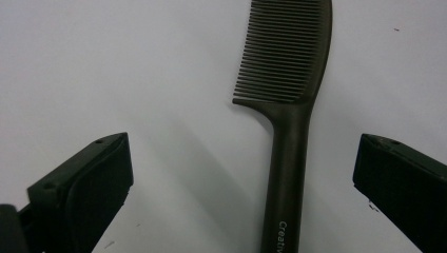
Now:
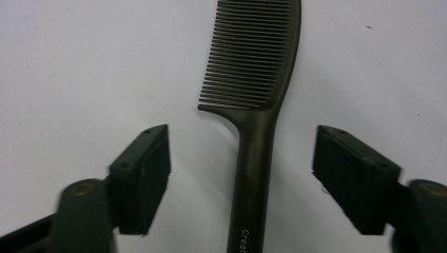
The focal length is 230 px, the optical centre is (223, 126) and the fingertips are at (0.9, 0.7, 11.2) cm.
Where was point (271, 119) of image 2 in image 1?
[306, 114]
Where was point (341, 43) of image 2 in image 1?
[370, 44]
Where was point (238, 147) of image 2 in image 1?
[272, 140]
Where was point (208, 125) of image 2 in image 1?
[240, 119]
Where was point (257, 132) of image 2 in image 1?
[292, 126]
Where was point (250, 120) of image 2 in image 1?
[284, 114]
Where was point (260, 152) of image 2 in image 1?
[296, 146]
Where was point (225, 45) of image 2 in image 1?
[258, 43]
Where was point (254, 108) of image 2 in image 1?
[288, 102]
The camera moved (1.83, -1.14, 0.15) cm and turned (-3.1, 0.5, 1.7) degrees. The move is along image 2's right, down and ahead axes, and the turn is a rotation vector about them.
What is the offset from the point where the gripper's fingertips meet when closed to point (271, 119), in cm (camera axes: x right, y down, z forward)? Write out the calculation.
In image 1: (306, 114)
Lens distortion: small
Corrected for the turn = (306, 114) rotated by (3.1, -0.5, -1.7) degrees = (304, 99)
Disparity in x = 304 - 271 = 33 px
Pixels from centre = 304 - 223 = 81 px
Depth = (focal length * move right - pixels from centre * move ahead) / disparity = (230 * 1.83 - 81 * 0.15) / 33 = (420.9 - 12.15) / 33 = 408.75 / 33 = 12.4 cm
Right of the camera = (x - centre x) * depth / focal length = (271 - 223) * 12.4 / 230 = 2.6 cm
Down from the camera = (y - centre y) * depth / focal length = (119 - 126) * 12.4 / 230 = -0.4 cm
Offset = (right, down, depth) - fingertips = (2.6, -0.4, 12.4) - (0.9, 0.7, 11.2) = (1.7, -1.1, 1.2) cm
Between the fingers? maybe
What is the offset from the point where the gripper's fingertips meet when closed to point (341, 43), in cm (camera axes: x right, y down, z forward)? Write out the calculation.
In image 1: (370, 44)
Lens distortion: small
Corrected for the turn = (370, 44) rotated by (3.1, -0.5, -1.7) degrees = (368, 26)
Disparity in x = 368 - 341 = 27 px
Pixels from centre = 368 - 223 = 145 px
Depth = (focal length * move right - pixels from centre * move ahead) / disparity = (230 * 1.83 - 145 * 0.15) / 27 = (420.9 - 21.75) / 27 = 399.15 / 27 = 14.8 cm
Right of the camera = (x - centre x) * depth / focal length = (341 - 223) * 14.8 / 230 = 7.6 cm
Down from the camera = (y - centre y) * depth / focal length = (43 - 126) * 14.8 / 230 = -5.3 cm
Offset = (right, down, depth) - fingertips = (7.6, -5.3, 14.8) - (0.9, 0.7, 11.2) = (6.7, -6.0, 3.6) cm
Between the fingers? no
